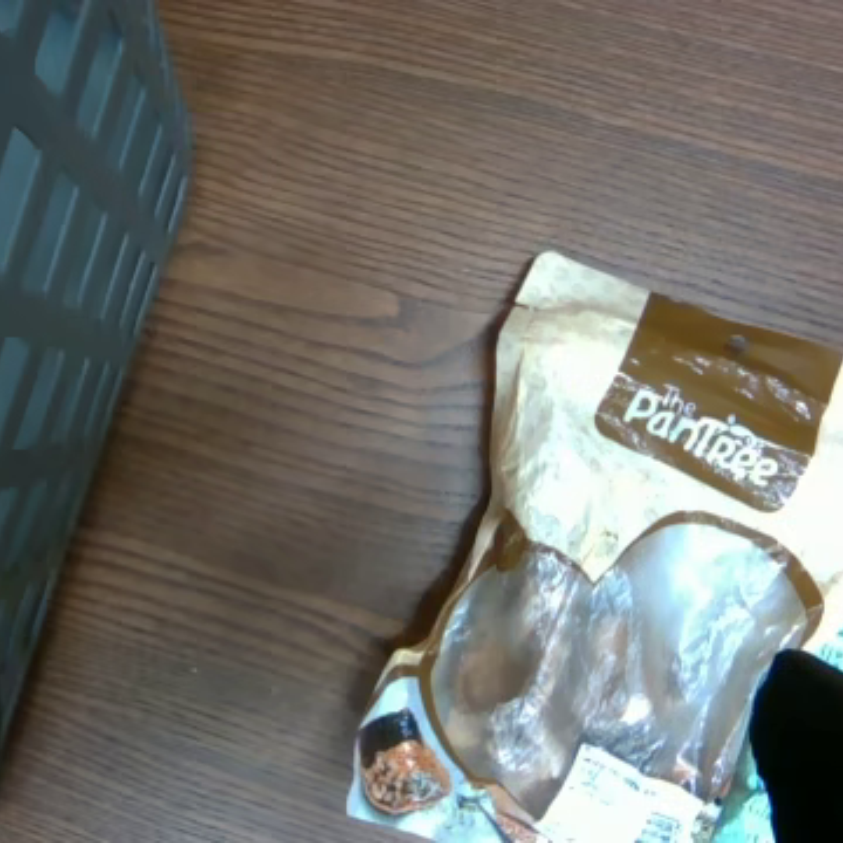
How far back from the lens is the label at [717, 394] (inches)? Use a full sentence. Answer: Seen from the camera, the label at [717, 394] lies at a depth of 10.3 inches.
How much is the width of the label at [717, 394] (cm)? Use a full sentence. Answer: For the label at [717, 394], the width is 7.0 centimeters.
